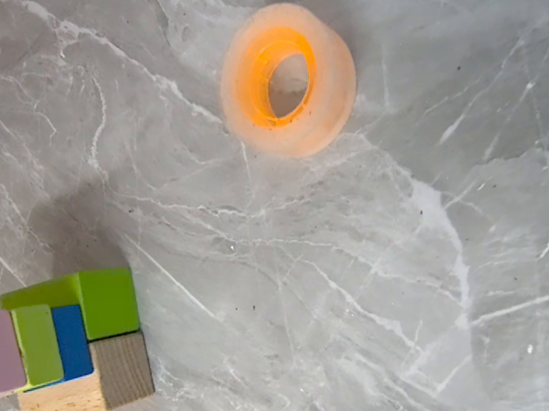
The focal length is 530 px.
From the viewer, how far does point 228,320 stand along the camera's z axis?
235mm

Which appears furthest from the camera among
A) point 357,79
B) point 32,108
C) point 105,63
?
point 32,108

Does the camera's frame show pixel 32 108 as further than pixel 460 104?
Yes

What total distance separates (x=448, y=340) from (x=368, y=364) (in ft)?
0.11

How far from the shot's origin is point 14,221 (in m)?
0.32

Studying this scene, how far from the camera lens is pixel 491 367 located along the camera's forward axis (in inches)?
6.78

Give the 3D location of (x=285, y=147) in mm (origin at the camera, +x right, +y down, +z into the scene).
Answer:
(5, -20, 202)

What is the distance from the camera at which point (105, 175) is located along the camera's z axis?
28.1 centimetres

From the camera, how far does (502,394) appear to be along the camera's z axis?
170 mm

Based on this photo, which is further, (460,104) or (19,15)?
(19,15)

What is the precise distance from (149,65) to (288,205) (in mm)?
100

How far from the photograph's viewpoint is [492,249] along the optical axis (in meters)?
0.17

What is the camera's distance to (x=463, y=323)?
0.18m

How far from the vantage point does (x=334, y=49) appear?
0.20 metres

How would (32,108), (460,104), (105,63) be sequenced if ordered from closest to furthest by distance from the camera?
(460,104) → (105,63) → (32,108)

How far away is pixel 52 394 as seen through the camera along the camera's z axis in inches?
9.85

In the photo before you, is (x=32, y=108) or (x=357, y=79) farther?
(x=32, y=108)

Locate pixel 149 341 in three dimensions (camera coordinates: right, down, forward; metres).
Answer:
(-0.059, 0.063, 0.261)

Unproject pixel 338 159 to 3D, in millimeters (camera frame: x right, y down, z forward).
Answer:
(26, -16, 209)

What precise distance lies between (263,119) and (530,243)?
10.8 centimetres

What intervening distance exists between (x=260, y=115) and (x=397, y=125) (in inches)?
2.12

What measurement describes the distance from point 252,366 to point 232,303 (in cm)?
2.7
